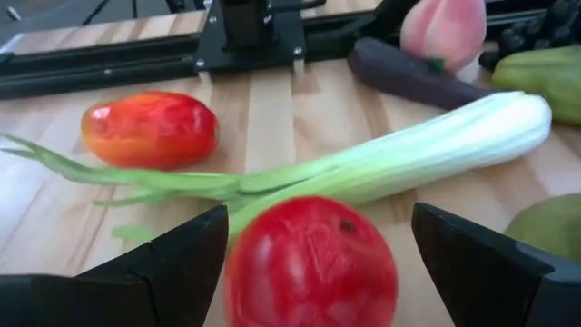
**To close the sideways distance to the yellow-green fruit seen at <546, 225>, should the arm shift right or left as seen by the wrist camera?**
right

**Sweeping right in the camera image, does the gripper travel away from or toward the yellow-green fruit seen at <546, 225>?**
toward

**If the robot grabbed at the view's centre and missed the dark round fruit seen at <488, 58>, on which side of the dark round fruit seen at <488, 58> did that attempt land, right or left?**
left

